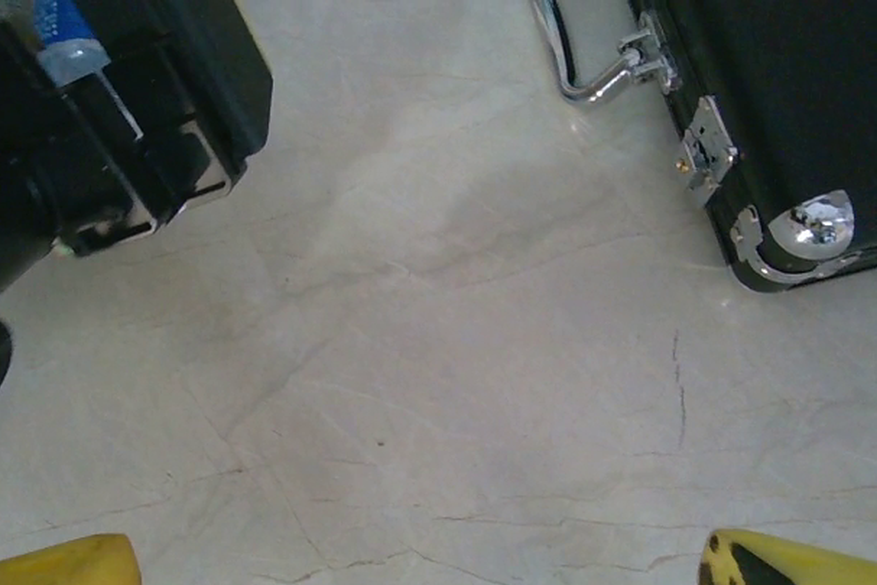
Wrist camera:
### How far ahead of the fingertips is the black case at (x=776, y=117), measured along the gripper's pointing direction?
That'd be 0.117 meters.

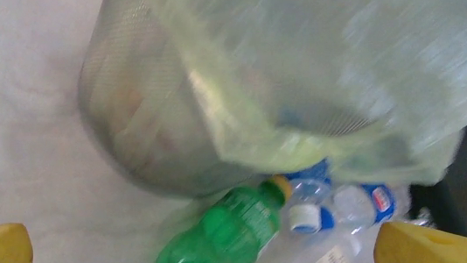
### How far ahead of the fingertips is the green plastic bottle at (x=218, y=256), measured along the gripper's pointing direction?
That'd be 0.124 meters.

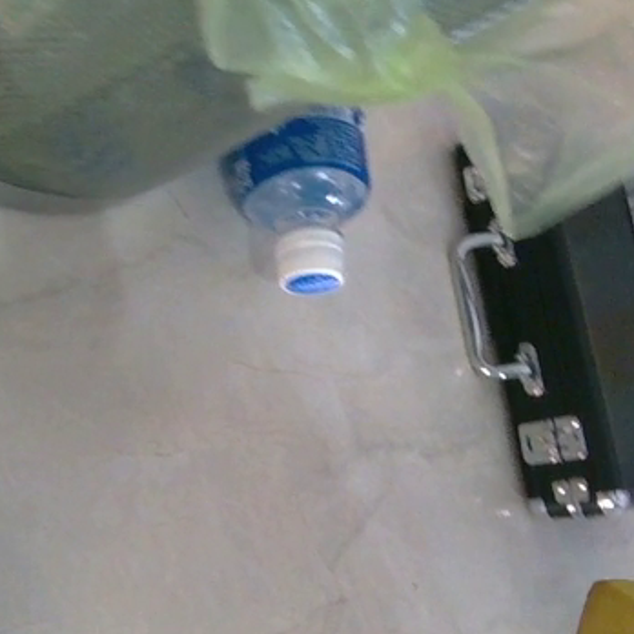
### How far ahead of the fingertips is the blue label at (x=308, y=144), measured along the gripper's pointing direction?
That'd be 0.259 meters.

